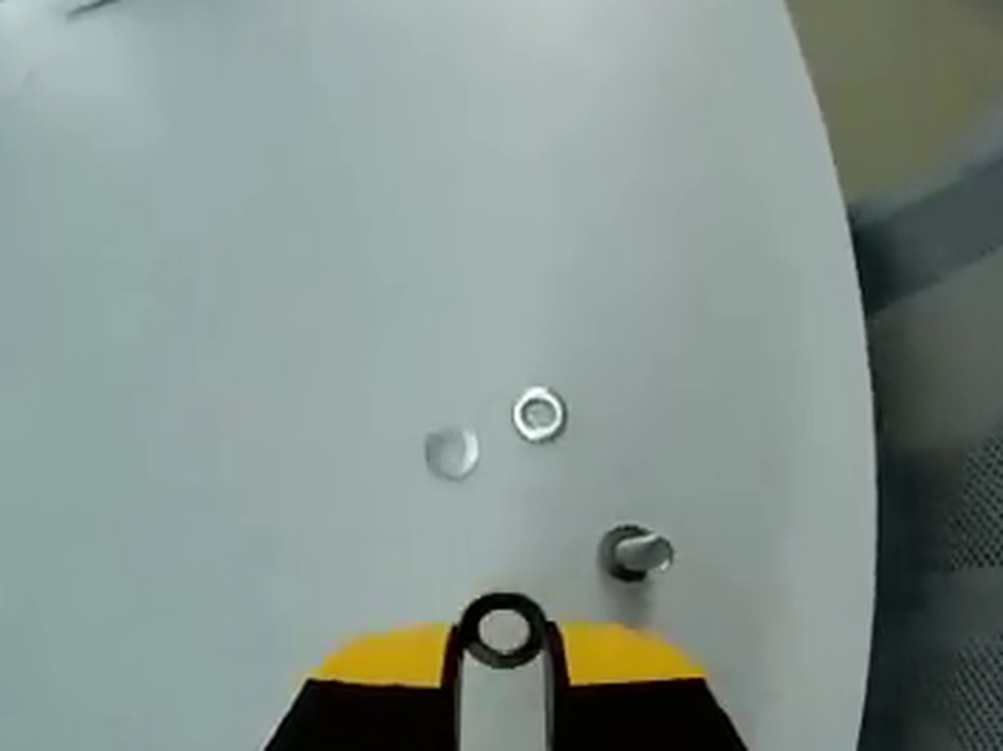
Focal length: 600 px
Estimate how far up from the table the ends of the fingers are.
I'd estimate 0.077m.
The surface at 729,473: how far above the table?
Its height is 0.000m.
